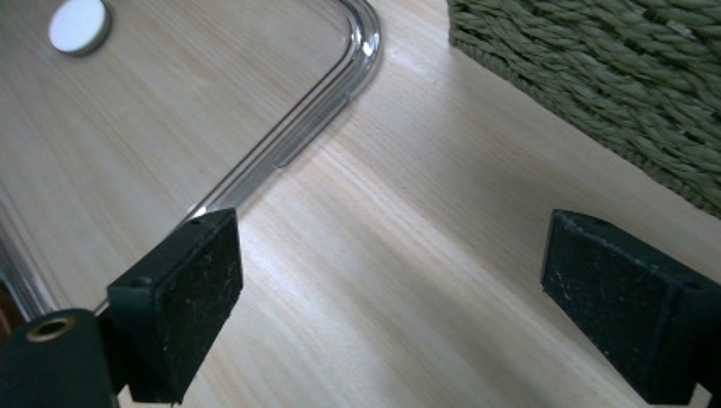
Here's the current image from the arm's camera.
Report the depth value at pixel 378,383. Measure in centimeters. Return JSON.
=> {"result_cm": 12.9}
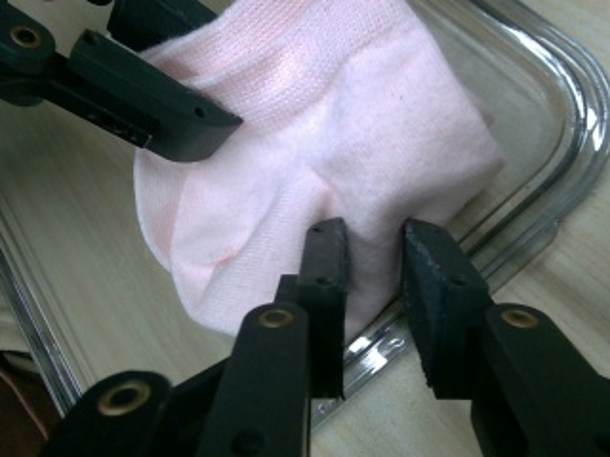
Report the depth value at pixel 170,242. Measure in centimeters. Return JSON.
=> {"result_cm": 11.9}
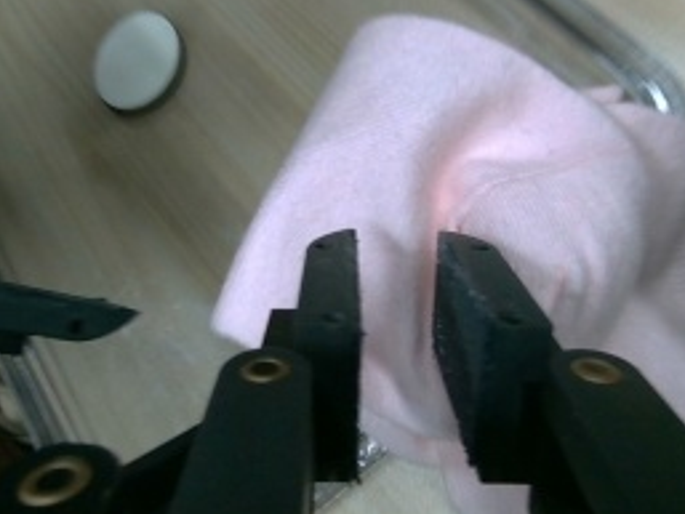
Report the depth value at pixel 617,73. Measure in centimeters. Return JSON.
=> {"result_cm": 14.3}
